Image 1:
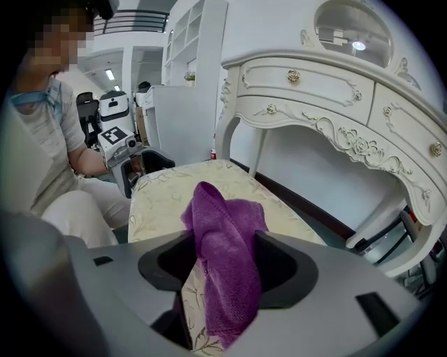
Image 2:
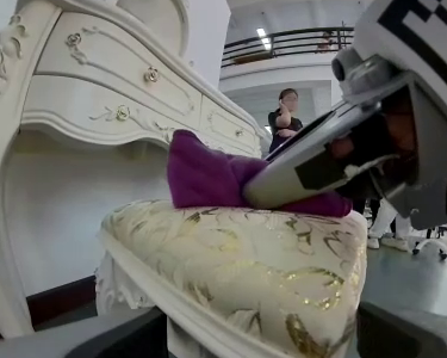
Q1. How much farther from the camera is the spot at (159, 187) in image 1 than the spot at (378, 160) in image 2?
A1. 74 mm.

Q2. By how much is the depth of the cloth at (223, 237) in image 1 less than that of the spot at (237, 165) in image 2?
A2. 71 mm.

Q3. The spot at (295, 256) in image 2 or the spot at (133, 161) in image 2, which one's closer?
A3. The spot at (295, 256) in image 2.

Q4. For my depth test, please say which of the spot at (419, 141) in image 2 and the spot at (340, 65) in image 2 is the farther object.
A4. The spot at (340, 65) in image 2.

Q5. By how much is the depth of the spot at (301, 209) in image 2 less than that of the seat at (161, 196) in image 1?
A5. 30 mm.

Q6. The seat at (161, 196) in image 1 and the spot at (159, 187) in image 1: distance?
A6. 24 mm.

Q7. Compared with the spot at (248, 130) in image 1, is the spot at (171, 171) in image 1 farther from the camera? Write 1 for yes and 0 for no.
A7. 0

